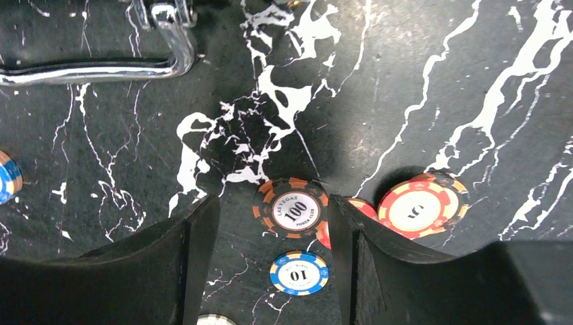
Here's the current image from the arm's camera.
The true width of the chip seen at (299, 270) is 3.9 cm.
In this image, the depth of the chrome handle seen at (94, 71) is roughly 13.3 cm.
